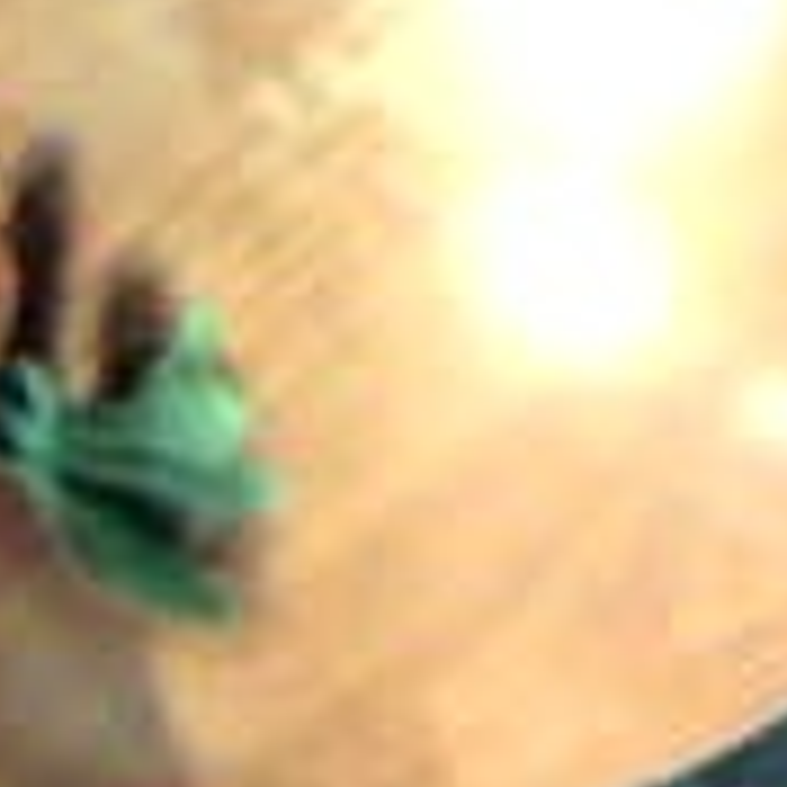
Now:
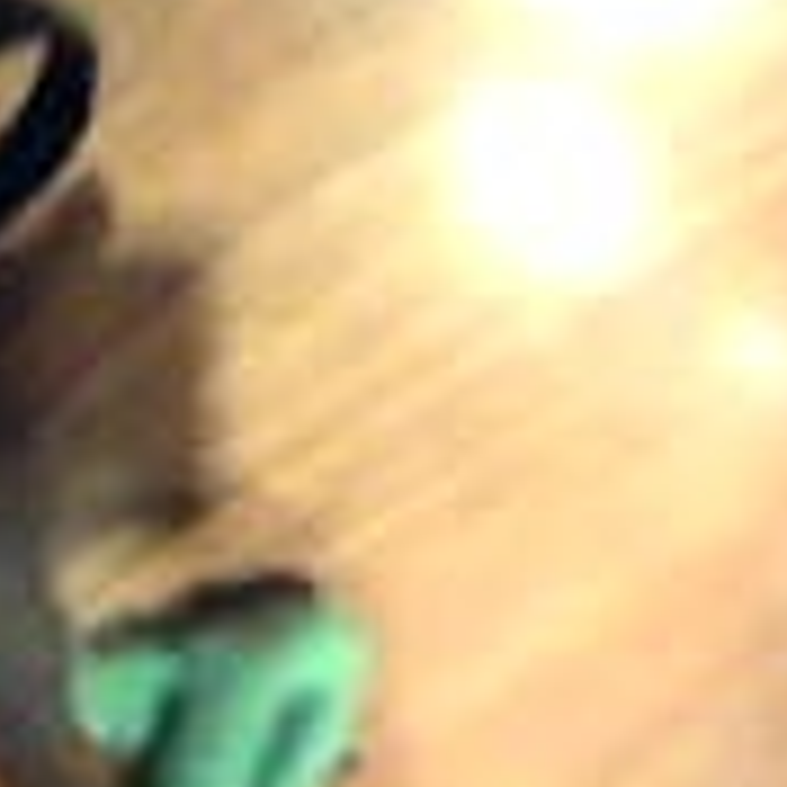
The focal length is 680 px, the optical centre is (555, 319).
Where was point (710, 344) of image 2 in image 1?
[475, 245]
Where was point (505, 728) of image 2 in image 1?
[385, 559]
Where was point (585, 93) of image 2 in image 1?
[370, 101]
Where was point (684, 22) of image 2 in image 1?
[424, 54]
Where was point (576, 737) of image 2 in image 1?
[445, 576]
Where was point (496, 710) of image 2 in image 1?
[375, 539]
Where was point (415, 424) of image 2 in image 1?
[293, 302]
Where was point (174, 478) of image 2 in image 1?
[156, 343]
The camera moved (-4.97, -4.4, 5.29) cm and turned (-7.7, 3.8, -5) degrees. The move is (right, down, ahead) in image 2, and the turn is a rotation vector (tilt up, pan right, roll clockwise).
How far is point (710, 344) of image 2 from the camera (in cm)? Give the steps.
Match in image 1: (475, 245)
Lens distortion: small
With the camera's turn undone = (475, 245) rotated by (7.7, -3.8, 5) degrees = (437, 140)
Disparity in x = 437 - 710 = -273 px
Pixels from centre = 437 - 555 = -118 px
Depth = (focal length × move right - pixels from centre × move ahead) / disparity = (680 × (-4.97) - (-118) × 5.29) / (-273) = (-3379.6 - (-624.22)) / (-273) = -2755.38 / (-273) = 10.1 cm
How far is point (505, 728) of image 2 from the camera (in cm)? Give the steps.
Match in image 1: (385, 559)
Lens distortion: too large to triangulate
Estimated depth ≈ 11.8 cm
